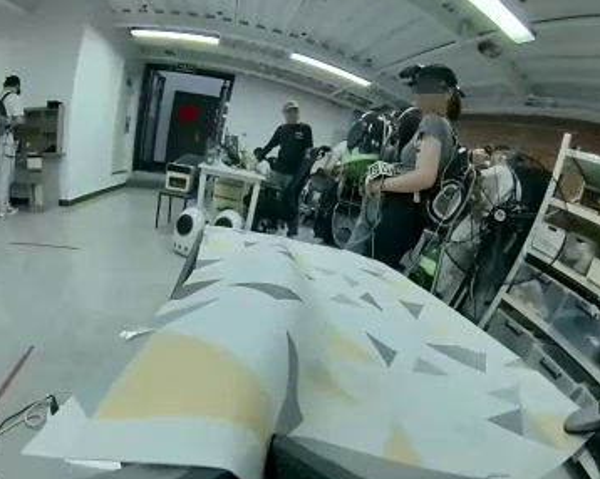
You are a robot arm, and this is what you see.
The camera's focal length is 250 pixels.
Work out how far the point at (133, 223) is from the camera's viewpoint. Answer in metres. 2.652 metres from the camera.
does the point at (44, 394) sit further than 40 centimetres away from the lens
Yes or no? Yes.
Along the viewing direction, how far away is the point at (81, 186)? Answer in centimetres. 304.2 centimetres.
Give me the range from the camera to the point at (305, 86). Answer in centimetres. Its depth is about 506.8 centimetres.
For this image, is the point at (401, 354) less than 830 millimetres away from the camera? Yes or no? Yes.
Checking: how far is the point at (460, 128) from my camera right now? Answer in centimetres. Around 359.0 centimetres.
